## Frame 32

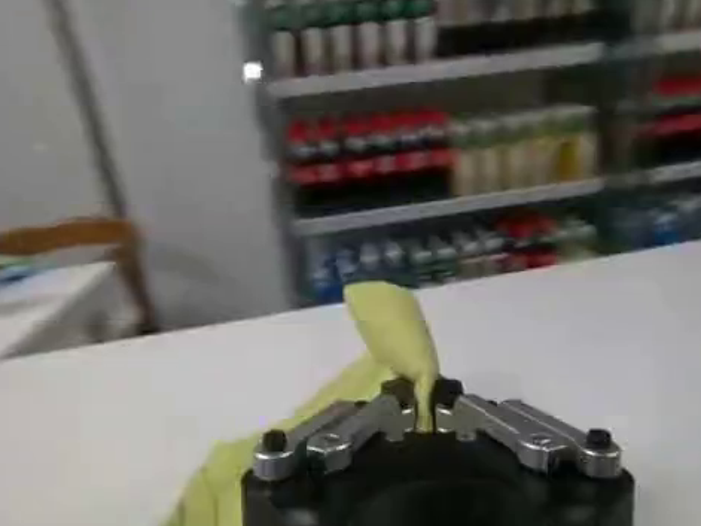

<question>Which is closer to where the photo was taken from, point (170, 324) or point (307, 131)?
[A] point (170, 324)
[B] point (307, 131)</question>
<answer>B</answer>
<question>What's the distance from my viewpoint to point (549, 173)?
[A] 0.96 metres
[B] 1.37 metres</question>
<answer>B</answer>
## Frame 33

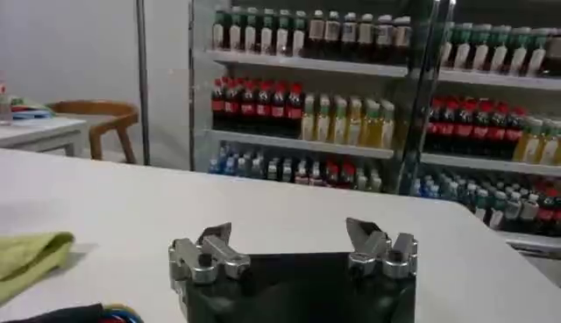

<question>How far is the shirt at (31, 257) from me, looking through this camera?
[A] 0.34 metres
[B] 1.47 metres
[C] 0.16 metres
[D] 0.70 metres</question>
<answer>A</answer>
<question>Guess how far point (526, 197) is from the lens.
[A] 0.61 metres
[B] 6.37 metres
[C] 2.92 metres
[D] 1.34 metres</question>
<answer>D</answer>
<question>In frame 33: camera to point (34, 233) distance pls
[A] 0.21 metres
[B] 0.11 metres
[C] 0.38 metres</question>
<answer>C</answer>
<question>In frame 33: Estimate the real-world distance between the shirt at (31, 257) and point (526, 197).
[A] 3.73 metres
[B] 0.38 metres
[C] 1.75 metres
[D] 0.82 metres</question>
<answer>C</answer>
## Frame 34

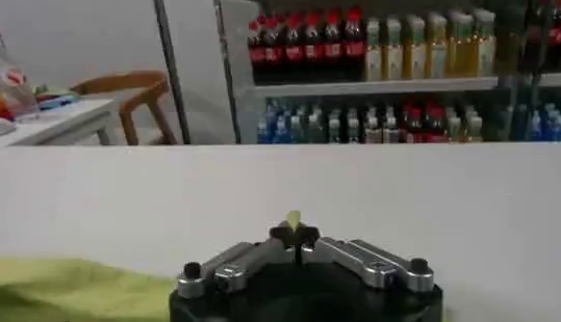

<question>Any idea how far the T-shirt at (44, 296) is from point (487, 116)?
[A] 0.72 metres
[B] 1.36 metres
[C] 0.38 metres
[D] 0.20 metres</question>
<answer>B</answer>
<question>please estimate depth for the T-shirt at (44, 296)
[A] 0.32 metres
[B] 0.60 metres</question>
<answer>A</answer>
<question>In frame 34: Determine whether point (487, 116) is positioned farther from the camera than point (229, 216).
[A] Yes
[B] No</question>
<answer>A</answer>
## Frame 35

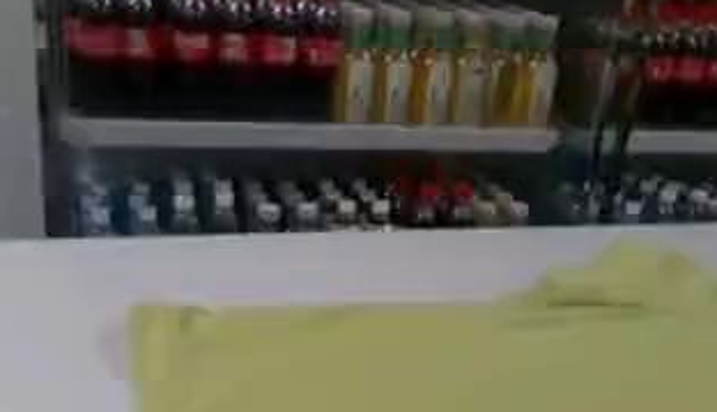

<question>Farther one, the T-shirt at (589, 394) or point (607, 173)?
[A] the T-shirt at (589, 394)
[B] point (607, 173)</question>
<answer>B</answer>
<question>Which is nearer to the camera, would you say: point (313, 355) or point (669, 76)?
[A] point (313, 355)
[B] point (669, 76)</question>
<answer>A</answer>
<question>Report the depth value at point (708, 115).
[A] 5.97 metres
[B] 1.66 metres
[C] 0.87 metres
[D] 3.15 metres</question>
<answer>B</answer>
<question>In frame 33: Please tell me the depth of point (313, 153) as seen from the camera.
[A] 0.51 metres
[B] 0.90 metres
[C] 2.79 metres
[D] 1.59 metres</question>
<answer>D</answer>
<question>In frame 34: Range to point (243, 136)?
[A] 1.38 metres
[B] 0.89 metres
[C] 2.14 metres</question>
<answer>A</answer>
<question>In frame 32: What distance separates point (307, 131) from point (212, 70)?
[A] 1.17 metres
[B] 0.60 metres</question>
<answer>B</answer>
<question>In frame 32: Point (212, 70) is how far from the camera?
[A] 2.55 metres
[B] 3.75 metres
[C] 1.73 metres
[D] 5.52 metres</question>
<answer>C</answer>
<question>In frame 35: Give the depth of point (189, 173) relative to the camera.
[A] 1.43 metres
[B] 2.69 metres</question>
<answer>A</answer>
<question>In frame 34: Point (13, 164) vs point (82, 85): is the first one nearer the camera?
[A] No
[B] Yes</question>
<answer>B</answer>
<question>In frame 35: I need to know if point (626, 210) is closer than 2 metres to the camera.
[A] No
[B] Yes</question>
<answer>B</answer>
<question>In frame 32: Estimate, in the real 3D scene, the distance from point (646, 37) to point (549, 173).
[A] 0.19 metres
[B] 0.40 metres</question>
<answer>B</answer>
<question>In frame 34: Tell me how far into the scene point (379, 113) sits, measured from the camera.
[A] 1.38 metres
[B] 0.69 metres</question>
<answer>A</answer>
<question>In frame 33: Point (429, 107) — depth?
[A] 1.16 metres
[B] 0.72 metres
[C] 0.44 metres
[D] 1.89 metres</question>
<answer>A</answer>
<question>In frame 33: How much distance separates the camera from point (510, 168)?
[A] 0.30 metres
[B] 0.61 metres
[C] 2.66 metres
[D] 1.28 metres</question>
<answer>D</answer>
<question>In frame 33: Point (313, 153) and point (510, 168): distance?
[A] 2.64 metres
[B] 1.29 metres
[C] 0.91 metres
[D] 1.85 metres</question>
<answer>C</answer>
